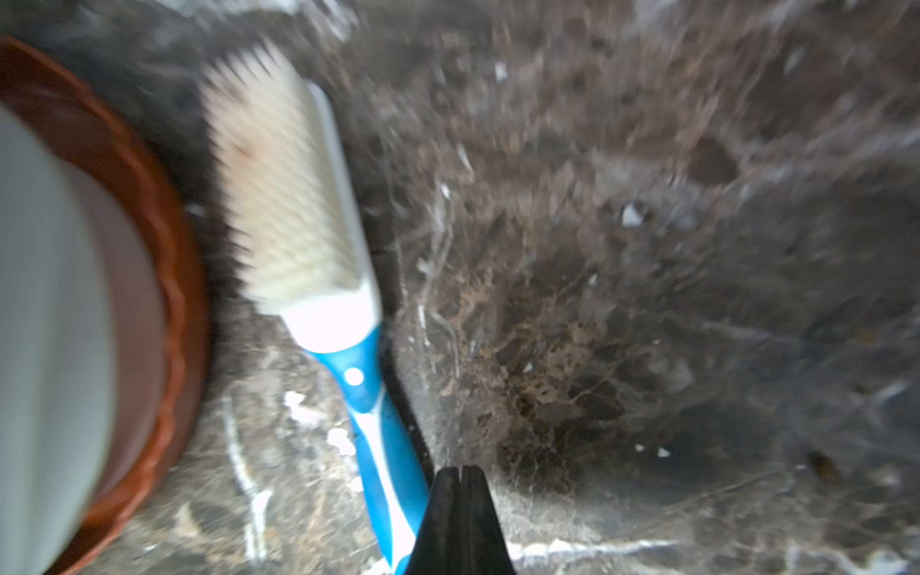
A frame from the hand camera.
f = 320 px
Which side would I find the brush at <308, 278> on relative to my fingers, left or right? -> left
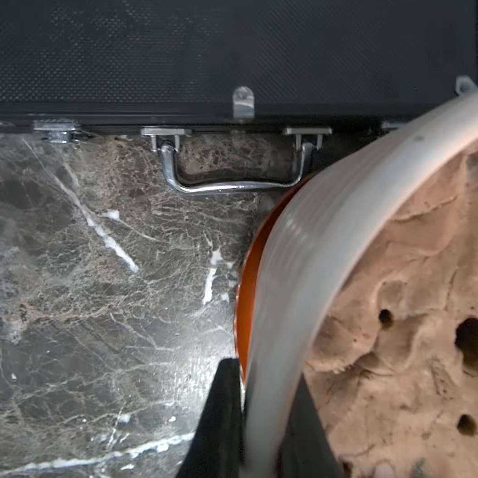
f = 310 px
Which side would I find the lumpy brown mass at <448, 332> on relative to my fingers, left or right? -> right
